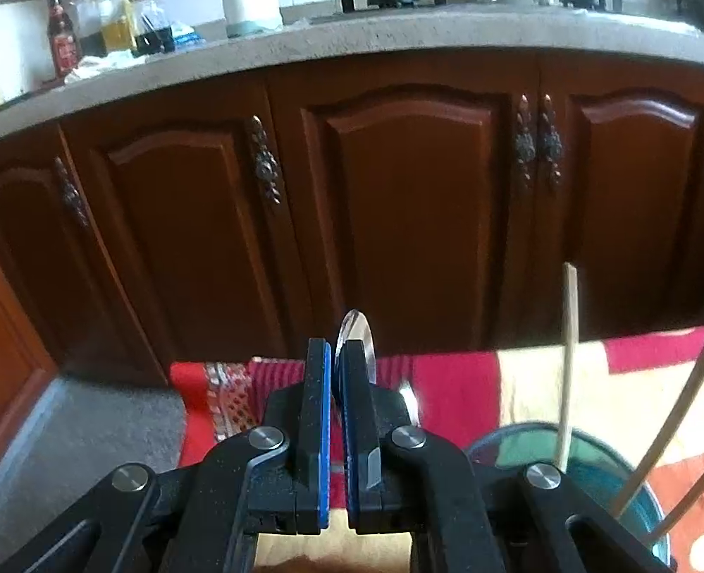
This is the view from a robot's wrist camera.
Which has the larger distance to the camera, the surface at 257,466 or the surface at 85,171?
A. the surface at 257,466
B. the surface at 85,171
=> B
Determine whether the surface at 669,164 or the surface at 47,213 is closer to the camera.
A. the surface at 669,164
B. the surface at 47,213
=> A
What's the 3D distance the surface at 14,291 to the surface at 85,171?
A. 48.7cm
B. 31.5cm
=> A
